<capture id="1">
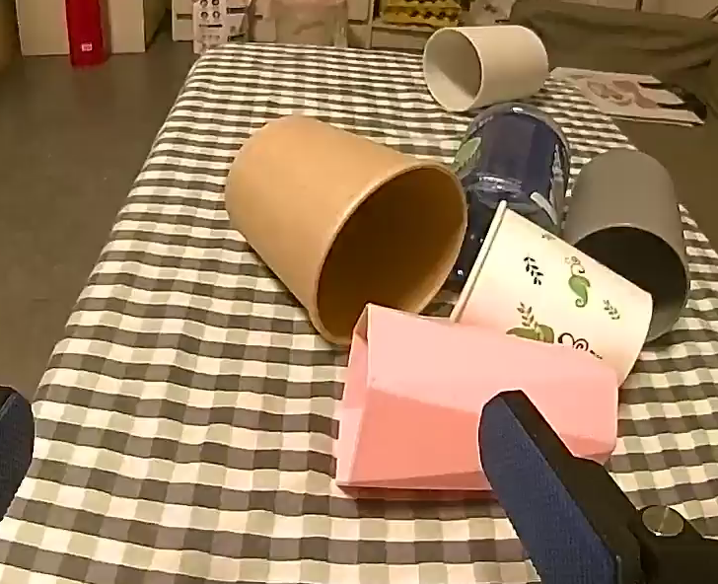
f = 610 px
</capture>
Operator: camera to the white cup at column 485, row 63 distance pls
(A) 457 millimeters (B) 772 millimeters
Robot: (A)
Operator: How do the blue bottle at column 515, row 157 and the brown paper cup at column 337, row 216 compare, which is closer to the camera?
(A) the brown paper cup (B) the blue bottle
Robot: (A)
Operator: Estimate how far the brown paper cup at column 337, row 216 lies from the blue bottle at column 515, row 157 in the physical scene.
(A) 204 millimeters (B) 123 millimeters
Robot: (B)
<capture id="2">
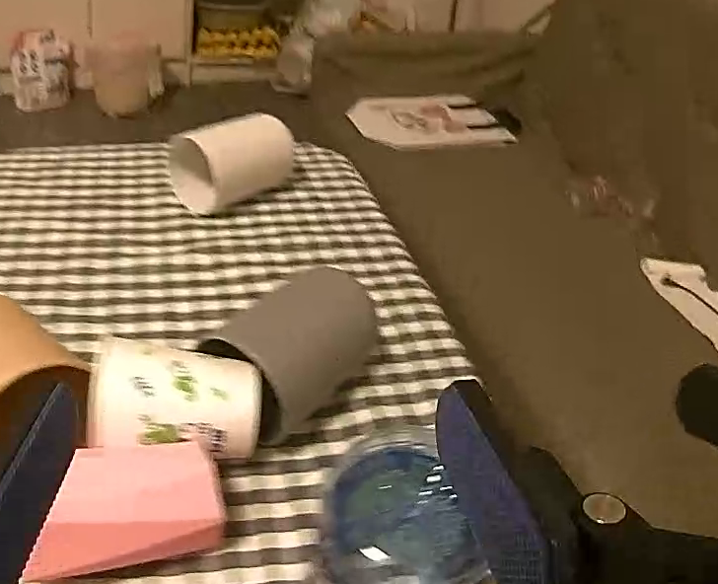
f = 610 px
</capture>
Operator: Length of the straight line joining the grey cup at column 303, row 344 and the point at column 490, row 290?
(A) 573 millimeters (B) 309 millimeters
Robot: (A)
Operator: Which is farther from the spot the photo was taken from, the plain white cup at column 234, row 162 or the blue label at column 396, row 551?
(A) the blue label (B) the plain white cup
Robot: (B)
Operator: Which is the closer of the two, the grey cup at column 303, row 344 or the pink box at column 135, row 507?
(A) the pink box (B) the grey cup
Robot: (A)
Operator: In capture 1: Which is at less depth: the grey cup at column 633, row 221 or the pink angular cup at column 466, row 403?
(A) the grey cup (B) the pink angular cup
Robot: (B)
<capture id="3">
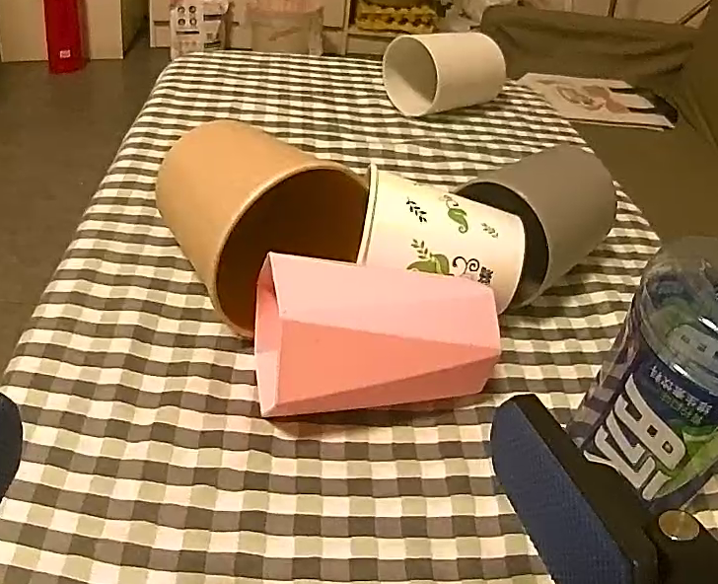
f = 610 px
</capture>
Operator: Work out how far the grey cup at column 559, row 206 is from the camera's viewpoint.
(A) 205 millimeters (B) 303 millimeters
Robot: (B)
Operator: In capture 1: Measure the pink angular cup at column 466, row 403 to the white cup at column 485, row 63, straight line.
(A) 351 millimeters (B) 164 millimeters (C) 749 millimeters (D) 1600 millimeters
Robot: (A)
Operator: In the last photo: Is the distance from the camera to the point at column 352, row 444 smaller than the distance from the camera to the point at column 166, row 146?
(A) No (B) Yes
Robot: (B)
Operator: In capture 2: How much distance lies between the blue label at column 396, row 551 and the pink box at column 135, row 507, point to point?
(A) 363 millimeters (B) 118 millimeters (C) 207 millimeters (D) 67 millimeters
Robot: (B)
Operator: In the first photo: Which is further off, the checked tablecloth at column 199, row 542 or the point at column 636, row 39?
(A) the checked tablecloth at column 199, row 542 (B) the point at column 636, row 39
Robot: (B)
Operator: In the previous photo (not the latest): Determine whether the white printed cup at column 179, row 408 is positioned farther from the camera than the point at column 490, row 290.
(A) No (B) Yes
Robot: (A)
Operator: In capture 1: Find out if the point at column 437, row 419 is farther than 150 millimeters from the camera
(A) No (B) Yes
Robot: (B)
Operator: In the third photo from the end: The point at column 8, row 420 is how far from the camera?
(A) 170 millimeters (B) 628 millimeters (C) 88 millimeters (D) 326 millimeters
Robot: (C)
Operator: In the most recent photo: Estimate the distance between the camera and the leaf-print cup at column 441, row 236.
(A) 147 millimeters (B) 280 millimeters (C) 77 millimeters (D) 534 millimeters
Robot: (B)
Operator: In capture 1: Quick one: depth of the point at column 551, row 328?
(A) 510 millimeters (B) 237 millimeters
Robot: (B)
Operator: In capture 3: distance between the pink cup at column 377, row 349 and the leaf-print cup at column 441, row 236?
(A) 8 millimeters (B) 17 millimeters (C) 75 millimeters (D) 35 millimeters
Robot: (C)
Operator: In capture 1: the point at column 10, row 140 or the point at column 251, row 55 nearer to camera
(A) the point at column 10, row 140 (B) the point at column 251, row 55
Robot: (B)
